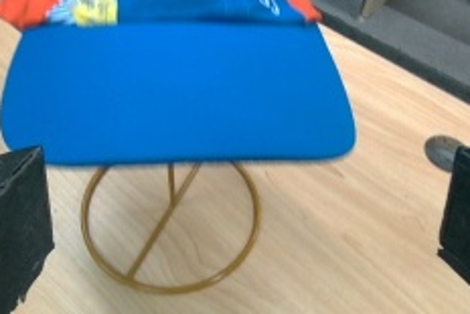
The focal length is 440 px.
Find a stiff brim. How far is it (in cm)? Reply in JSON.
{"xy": [159, 92], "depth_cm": 16.4}
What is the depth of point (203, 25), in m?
0.178
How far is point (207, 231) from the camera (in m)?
0.383
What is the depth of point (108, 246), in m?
0.370
